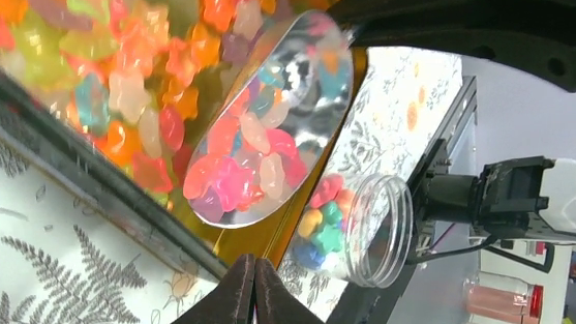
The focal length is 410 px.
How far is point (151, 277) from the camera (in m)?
0.21
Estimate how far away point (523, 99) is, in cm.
66.9
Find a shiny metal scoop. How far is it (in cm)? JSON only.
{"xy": [250, 163], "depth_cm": 17.6}
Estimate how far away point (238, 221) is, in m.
0.18
